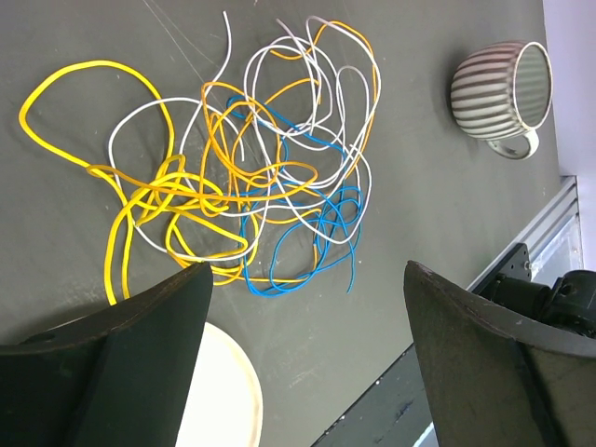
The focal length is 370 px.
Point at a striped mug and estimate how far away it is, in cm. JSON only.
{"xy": [501, 86], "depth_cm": 35.2}
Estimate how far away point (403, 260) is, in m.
0.395
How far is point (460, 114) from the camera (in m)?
0.395
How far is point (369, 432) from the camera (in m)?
0.385
